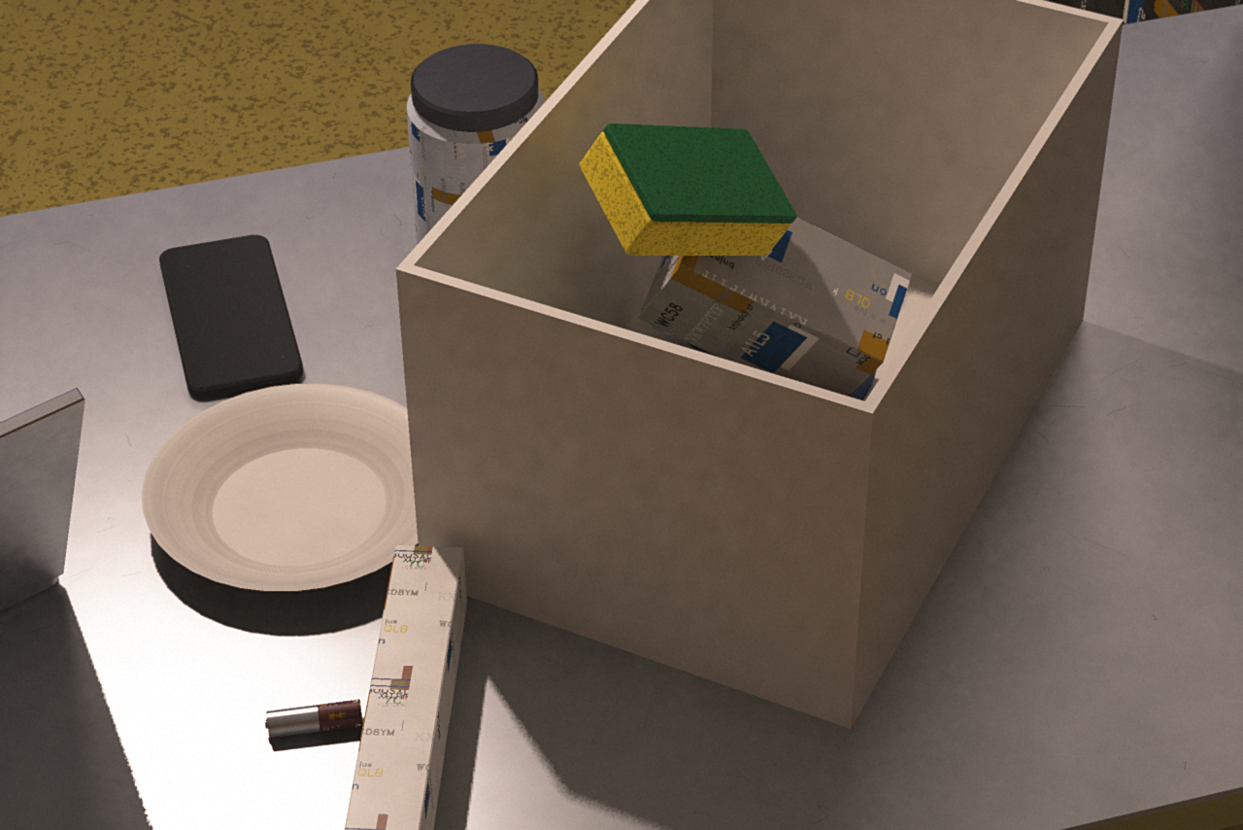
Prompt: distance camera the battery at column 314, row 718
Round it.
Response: 5ft.

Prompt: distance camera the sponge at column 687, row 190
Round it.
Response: 5ft.

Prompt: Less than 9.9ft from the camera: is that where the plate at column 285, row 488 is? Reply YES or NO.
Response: YES.

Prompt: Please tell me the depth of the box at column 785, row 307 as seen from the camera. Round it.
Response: 5ft.

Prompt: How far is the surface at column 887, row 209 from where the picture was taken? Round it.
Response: 6ft.

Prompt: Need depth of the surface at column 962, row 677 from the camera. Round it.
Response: 5ft.

